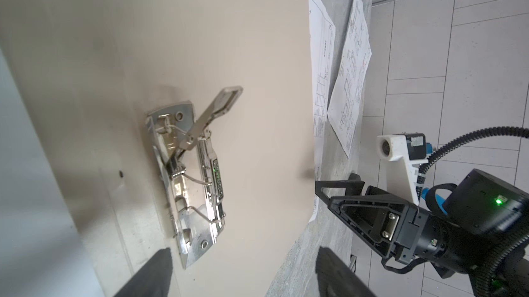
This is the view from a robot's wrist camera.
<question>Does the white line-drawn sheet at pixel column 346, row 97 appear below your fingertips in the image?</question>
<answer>No.</answer>
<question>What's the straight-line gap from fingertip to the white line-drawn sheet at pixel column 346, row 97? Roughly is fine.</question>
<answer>428 millimetres.</answer>
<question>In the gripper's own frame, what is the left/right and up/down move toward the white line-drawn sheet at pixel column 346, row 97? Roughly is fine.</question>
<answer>Right: 218 millimetres and down: 41 millimetres.</answer>
